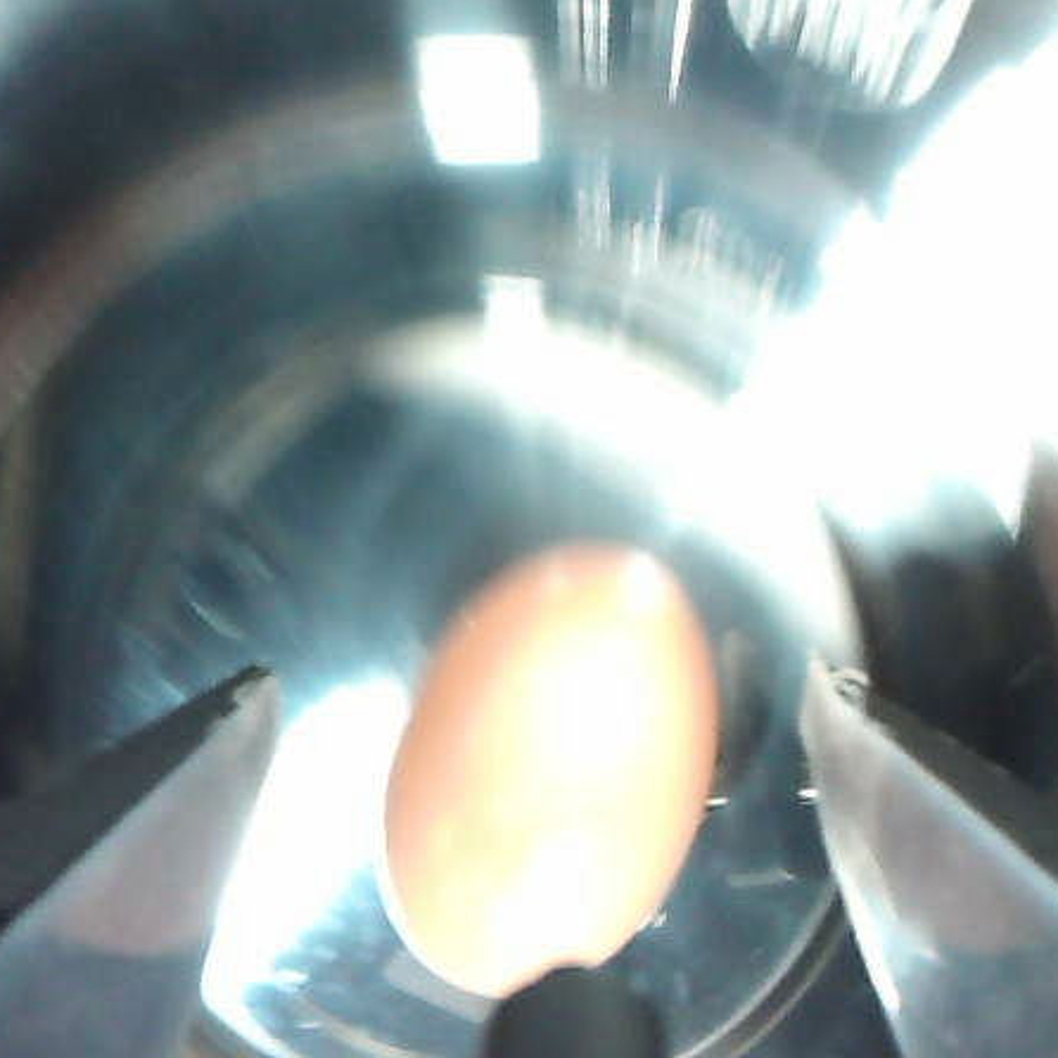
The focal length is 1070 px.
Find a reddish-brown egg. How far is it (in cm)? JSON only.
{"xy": [549, 762], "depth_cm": 16.3}
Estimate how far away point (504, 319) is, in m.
0.19
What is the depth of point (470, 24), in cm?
15.1
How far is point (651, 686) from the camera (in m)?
0.17
